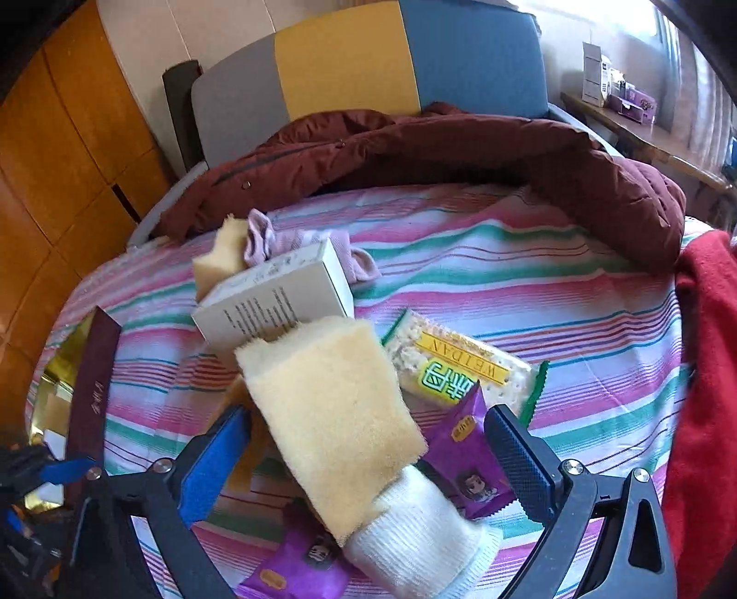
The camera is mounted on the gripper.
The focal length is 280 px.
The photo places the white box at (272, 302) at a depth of 15.6 centimeters.
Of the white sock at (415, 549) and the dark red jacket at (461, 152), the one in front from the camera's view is the white sock.
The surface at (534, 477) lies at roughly 6.5 centimeters from the camera.
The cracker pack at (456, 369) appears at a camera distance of 15.3 centimeters.
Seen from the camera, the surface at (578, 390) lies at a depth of 14.3 centimeters.
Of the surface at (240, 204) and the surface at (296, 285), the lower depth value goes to the surface at (296, 285).
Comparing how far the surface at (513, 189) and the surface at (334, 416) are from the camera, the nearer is the surface at (334, 416).
